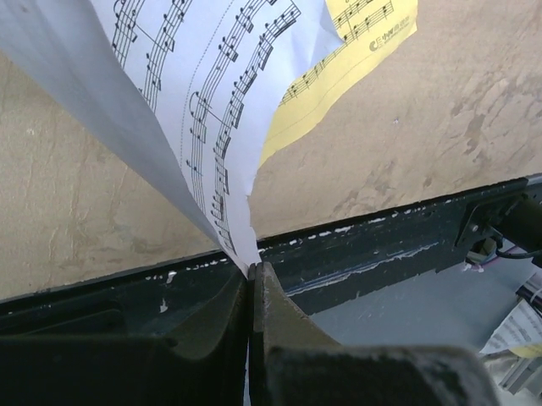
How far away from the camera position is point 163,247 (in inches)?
10.37

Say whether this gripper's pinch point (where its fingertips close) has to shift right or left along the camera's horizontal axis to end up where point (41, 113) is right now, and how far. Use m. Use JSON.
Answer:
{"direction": "left", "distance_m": 0.109}

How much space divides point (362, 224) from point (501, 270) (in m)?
0.424

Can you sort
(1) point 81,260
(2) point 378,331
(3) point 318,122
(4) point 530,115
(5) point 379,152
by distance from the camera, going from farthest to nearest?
(2) point 378,331 → (4) point 530,115 → (5) point 379,152 → (3) point 318,122 → (1) point 81,260

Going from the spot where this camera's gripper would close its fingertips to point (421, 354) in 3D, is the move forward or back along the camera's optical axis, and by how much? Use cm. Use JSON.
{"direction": "back", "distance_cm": 11.5}

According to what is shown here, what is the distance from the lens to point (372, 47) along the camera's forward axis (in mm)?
258

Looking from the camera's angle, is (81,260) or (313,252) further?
(313,252)

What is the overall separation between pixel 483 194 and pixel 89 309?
0.455 metres

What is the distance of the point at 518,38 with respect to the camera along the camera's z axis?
0.333 metres

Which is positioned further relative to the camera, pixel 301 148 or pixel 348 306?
pixel 348 306

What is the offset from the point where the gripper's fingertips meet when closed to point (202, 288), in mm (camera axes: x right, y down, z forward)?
(-50, 44, 151)

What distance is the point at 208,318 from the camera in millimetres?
87

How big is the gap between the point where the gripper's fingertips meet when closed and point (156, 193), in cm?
11.7

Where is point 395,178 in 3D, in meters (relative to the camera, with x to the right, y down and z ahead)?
(0.121, -0.023, 0.354)

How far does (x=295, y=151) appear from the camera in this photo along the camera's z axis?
10.92 inches

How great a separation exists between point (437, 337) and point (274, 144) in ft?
1.862

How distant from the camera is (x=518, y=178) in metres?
0.496

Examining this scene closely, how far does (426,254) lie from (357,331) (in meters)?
0.135

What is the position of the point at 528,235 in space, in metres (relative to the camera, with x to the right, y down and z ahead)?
(0.328, 0.042, 0.456)

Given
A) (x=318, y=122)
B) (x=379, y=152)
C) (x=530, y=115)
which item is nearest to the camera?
(x=318, y=122)

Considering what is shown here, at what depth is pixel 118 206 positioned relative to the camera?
0.230m

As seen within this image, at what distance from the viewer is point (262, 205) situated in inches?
11.35

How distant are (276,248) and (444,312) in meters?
0.425

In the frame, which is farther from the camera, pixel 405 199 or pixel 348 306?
pixel 348 306

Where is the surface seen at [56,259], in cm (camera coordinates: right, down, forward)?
(-13.5, 3.5, 22.8)

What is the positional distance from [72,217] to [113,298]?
0.074m

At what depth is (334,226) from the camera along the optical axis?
34.8cm
